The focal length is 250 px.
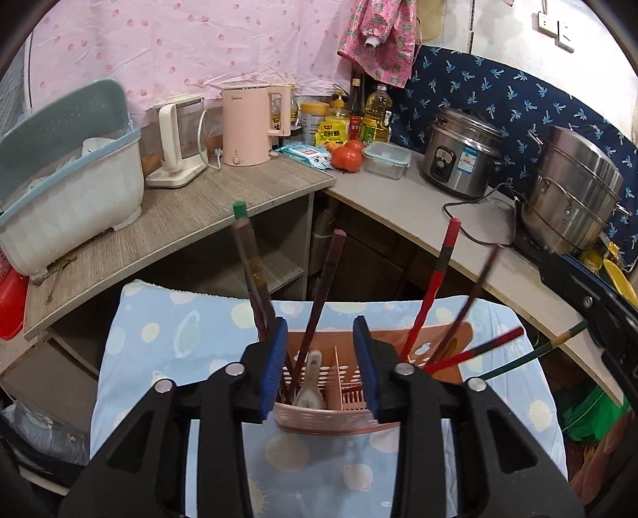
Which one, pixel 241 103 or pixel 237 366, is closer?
pixel 237 366

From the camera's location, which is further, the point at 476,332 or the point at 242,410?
the point at 476,332

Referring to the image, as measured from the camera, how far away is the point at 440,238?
49.8 cm

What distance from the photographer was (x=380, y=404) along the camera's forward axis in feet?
0.217

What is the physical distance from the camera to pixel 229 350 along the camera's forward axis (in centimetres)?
29.6

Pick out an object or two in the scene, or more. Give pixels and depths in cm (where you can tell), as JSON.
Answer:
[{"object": "green-tipped chopstick", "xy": [245, 239], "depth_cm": 13.1}, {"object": "pink utensil holder", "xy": [331, 422]}, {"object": "green chopstick", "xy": [534, 353]}, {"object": "blue patterned cloth", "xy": [180, 339], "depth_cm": 28.5}, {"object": "white spoon", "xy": [313, 389]}]

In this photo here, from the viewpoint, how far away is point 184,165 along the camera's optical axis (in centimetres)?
52.5

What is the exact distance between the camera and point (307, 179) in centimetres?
58.7

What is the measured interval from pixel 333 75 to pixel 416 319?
103.6 centimetres

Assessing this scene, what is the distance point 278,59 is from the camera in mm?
639

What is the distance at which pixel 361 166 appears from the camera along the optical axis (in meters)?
0.748

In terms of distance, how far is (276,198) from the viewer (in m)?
0.504

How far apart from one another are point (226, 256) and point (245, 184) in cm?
37.9

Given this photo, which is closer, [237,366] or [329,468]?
[237,366]

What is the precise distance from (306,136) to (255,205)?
453 millimetres

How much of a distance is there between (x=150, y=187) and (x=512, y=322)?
2.856ft

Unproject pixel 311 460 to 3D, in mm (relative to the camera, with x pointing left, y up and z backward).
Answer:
(9, -228, -208)

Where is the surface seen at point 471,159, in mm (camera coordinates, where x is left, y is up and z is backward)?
(-443, 289, -573)
